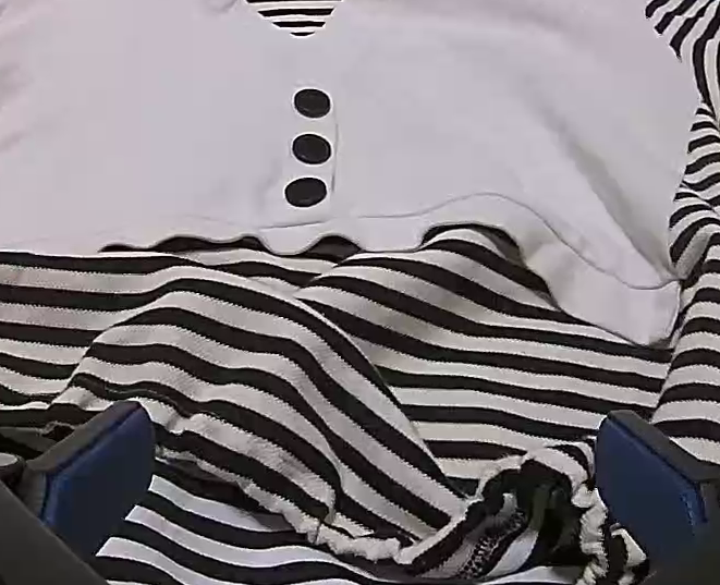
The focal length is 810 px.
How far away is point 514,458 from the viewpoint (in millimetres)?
265

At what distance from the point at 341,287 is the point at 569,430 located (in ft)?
0.31

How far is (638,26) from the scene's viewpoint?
45.8 cm

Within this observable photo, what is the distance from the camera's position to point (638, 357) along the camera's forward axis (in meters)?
0.30

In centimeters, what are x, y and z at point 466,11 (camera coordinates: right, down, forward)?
(6.5, -17.1, 47.6)

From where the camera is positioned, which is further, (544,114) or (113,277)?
(544,114)

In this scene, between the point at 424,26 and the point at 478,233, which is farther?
the point at 424,26

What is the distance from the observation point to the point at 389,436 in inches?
10.17

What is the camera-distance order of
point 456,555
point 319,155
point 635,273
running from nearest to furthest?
1. point 456,555
2. point 635,273
3. point 319,155

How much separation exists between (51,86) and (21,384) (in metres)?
0.22

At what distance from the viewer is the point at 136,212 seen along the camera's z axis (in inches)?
13.74

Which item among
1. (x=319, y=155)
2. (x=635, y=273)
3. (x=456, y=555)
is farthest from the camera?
(x=319, y=155)

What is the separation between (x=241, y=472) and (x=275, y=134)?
0.19 m

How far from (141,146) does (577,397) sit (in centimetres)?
23.3

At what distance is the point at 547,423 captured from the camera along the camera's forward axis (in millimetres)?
280

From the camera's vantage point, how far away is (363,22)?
18.47 inches

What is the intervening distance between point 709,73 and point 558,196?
0.17 meters

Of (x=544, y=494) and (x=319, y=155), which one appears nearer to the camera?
(x=544, y=494)

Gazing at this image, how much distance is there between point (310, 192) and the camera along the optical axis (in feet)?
1.18

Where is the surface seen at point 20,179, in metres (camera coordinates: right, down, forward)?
(-0.163, -0.052, 0.365)

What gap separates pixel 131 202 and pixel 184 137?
50 millimetres

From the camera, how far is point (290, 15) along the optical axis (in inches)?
18.57

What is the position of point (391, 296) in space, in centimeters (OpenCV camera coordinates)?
(1.1, 0.2, 28.9)
